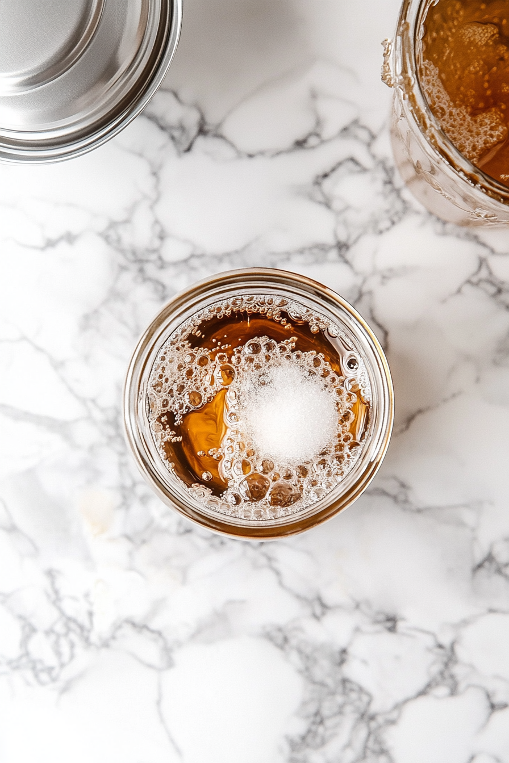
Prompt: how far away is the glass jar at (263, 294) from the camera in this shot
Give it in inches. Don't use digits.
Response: Twelve inches.

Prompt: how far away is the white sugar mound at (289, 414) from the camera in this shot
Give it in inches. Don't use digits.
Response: Eleven inches.

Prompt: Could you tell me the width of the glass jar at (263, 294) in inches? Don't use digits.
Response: Three inches.

